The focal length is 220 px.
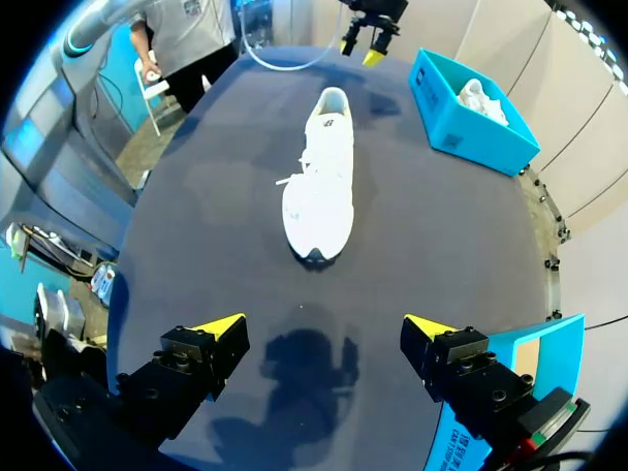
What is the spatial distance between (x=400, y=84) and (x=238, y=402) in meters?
0.886

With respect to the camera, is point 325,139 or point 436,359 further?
point 325,139

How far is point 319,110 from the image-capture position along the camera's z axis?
12.98 inches

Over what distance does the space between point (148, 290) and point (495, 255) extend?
2.183 feet

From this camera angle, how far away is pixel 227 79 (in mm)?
545

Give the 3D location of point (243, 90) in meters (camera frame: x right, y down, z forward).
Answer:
(-0.210, -0.420, 0.505)

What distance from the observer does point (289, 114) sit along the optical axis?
45.2cm

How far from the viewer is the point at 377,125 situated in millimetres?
441

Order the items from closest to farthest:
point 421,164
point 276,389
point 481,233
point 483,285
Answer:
point 276,389, point 483,285, point 481,233, point 421,164

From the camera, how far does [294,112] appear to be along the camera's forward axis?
45.6cm

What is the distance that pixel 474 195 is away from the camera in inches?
14.83

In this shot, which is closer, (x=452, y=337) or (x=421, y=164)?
(x=452, y=337)

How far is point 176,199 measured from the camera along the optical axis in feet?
1.197

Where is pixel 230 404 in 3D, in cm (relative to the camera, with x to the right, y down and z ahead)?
(-13.0, 25.2, 23.7)

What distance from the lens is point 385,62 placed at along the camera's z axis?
1.999 ft

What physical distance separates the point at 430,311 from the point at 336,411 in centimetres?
21.1

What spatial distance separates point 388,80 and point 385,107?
19.5 centimetres

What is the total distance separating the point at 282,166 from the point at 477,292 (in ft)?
1.409

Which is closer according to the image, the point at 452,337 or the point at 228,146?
the point at 452,337

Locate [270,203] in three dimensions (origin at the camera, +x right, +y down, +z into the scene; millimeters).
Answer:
(-74, -53, 359)

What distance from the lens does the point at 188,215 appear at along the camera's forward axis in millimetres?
352

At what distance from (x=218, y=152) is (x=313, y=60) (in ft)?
1.694

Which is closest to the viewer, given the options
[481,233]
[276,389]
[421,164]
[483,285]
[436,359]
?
[436,359]
